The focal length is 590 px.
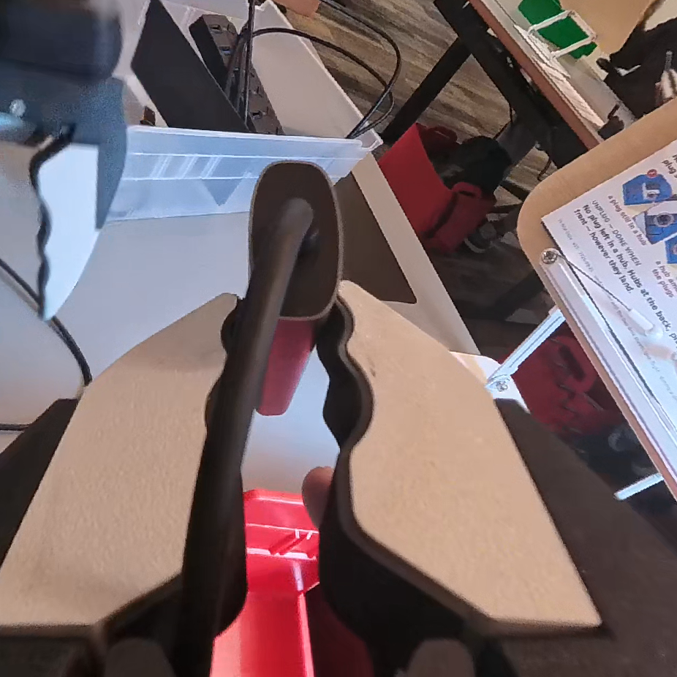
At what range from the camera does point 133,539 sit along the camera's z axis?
0.230 feet

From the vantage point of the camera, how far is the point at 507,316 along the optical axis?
2278 millimetres

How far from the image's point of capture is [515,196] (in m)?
2.923

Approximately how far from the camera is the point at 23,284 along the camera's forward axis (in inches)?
14.31

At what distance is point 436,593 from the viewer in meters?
0.067
